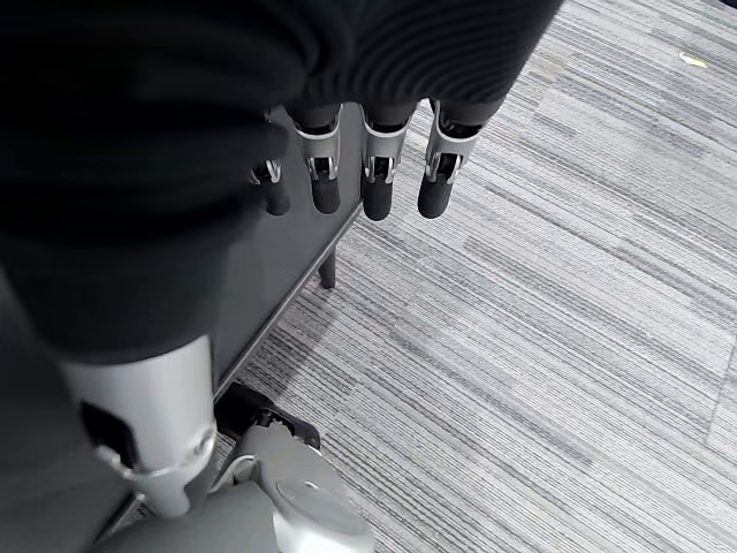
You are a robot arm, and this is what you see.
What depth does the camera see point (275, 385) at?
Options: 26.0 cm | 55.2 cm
55.2 cm
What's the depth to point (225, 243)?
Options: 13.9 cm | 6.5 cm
6.5 cm
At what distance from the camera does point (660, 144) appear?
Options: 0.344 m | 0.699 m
0.699 m
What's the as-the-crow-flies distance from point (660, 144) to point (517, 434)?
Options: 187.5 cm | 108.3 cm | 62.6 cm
62.6 cm
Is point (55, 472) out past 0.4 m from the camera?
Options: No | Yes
No
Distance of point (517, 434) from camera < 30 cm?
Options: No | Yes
No
